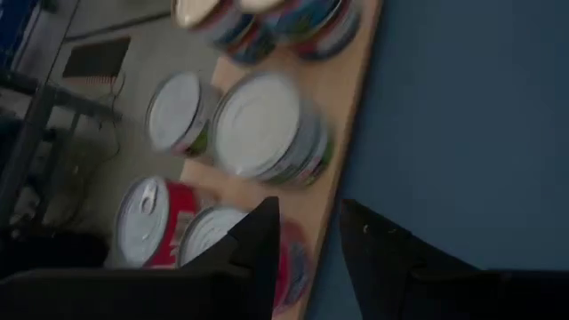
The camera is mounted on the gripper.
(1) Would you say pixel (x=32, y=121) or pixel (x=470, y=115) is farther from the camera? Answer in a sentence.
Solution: Pixel (x=32, y=121) lies farther out.
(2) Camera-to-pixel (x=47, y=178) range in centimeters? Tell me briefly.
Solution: Roughly 252.0 cm.
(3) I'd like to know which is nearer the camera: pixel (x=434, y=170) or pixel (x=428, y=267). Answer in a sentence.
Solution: Pixel (x=428, y=267) is nearer.
